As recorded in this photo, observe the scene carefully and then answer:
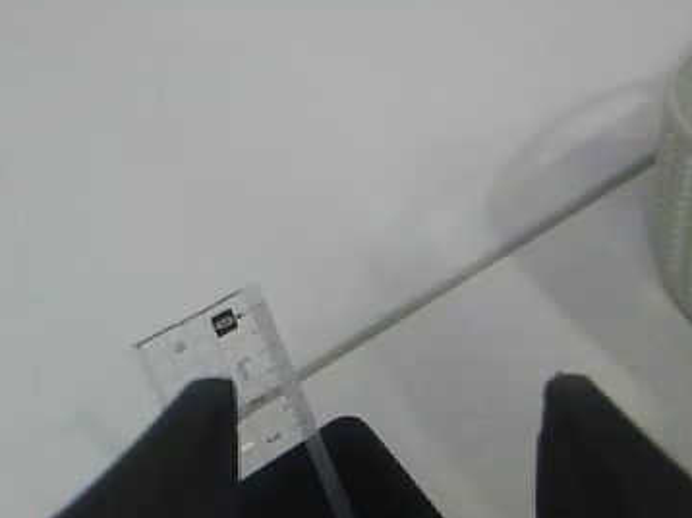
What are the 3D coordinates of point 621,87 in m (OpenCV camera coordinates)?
(0.129, -0.080, 0.440)

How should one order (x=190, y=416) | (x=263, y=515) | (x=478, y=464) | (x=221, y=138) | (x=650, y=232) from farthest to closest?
(x=221, y=138), (x=650, y=232), (x=478, y=464), (x=263, y=515), (x=190, y=416)

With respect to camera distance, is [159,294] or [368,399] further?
[159,294]

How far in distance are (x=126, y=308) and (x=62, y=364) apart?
0.102ft

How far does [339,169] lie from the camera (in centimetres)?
41.5

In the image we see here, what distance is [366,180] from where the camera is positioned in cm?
41.0

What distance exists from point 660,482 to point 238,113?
1.205 ft

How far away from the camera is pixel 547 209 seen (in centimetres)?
39.5

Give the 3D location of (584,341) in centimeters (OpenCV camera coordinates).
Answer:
(8.9, 3.0, 35.4)

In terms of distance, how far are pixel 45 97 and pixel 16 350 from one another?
0.467ft

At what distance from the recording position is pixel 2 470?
334 mm

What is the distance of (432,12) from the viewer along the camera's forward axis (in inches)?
18.92

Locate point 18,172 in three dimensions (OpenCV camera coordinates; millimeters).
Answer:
(-144, -38, 421)

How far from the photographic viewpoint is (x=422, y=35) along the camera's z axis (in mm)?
469

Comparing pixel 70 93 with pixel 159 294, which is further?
pixel 70 93

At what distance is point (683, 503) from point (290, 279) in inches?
11.62

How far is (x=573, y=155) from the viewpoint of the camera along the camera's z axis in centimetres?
41.4

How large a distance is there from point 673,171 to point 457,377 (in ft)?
0.347

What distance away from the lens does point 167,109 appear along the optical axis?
17.40 inches

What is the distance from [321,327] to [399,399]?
43 mm

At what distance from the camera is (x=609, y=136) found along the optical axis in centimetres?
42.1

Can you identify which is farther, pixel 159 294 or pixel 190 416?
pixel 159 294

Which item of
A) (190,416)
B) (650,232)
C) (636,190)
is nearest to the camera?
(190,416)
